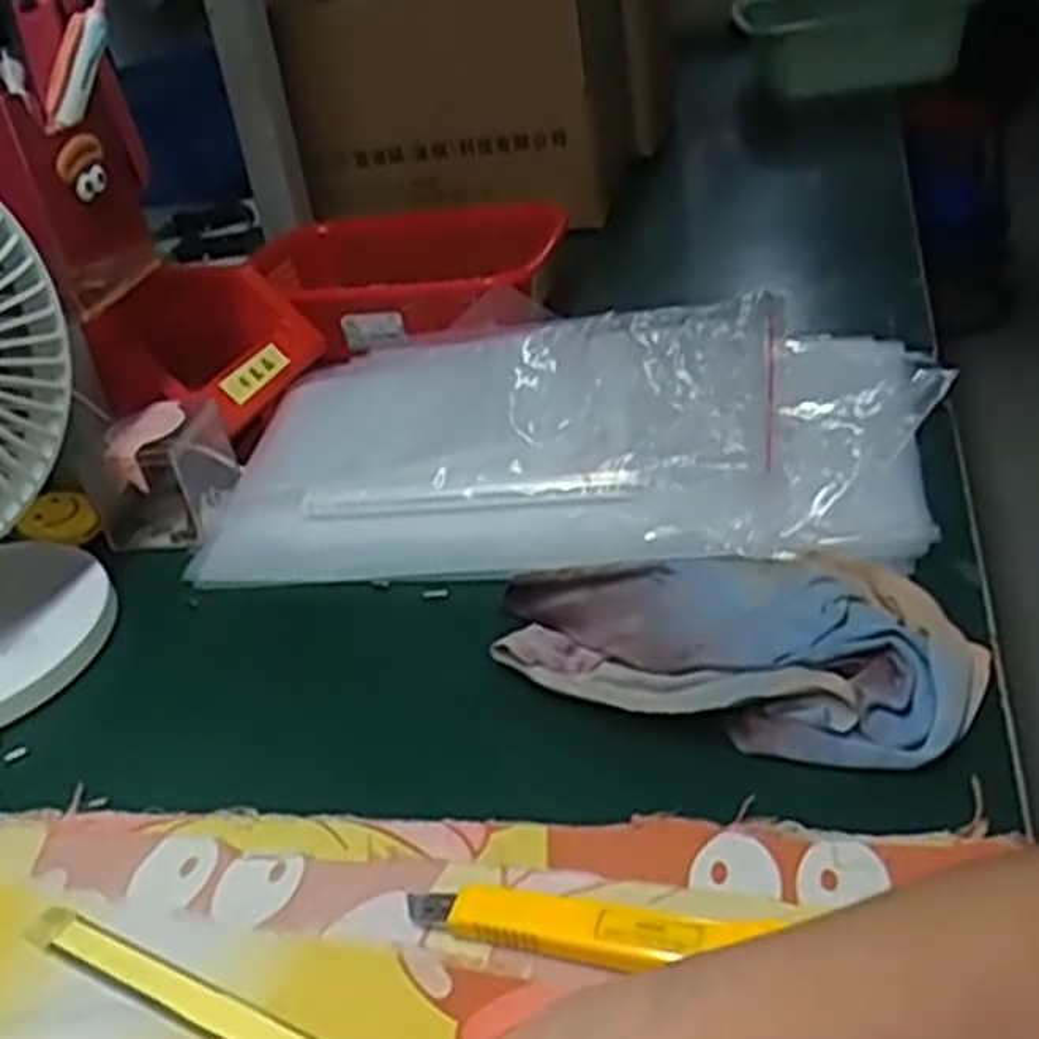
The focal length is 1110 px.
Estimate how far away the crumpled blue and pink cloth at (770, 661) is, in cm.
42.5
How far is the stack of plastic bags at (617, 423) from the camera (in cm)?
56.5
